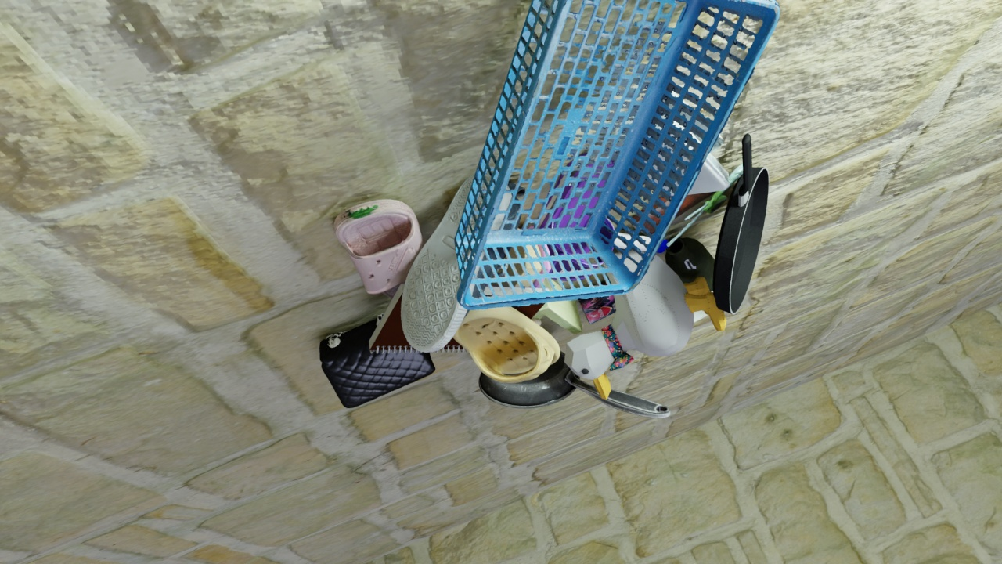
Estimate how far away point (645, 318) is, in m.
1.12
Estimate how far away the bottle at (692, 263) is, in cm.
125.4
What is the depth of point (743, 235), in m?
1.02
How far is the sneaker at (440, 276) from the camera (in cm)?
87.6
